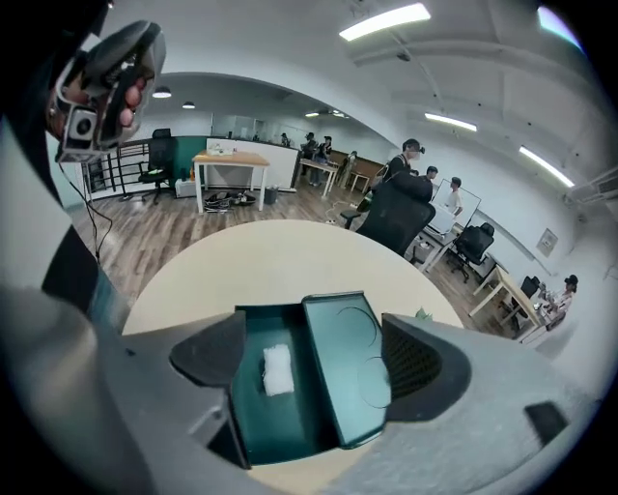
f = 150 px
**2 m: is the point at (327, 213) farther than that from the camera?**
yes

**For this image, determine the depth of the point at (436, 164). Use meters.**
Estimated at 3.140 m.

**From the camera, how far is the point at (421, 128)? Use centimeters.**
Maybe 315.4 cm.

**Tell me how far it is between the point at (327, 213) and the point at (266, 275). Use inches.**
That's roughly 110.7 in.

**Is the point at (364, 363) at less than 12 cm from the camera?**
no

